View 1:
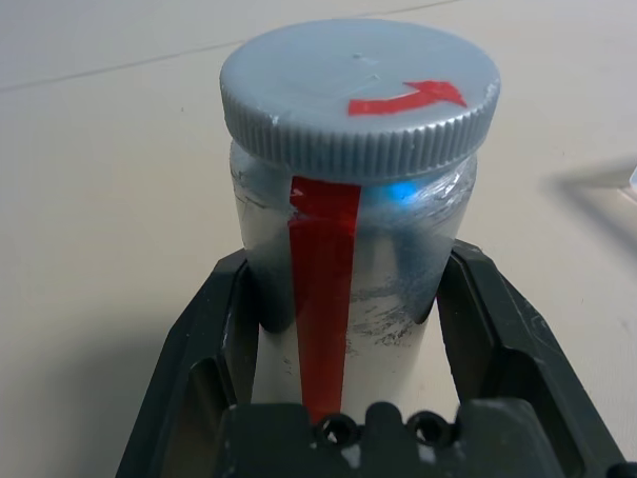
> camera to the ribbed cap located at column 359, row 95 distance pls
approximately 6.8 cm
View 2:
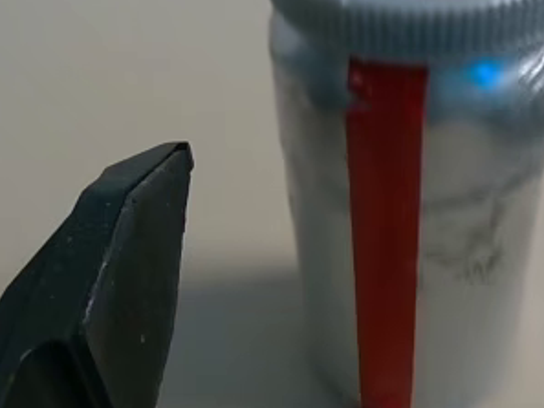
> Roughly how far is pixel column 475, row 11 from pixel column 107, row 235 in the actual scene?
approximately 5.3 cm
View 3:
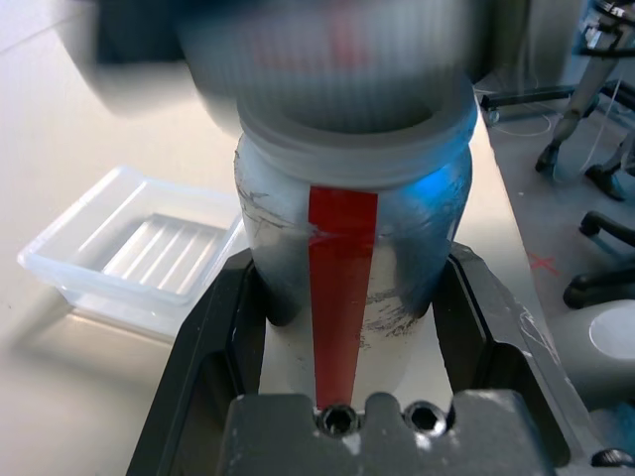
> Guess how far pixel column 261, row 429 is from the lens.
approximately 6.4 cm
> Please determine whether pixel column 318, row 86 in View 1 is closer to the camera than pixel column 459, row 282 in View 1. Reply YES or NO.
YES
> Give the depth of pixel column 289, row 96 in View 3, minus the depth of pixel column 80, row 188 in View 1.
-13.8 cm
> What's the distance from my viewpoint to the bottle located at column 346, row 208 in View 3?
approximately 8.0 cm
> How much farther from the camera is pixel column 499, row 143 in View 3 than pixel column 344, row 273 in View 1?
159.8 cm
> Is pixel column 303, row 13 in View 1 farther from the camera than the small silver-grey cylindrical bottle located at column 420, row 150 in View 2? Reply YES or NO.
YES
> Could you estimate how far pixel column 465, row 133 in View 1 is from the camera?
approximately 6.5 cm
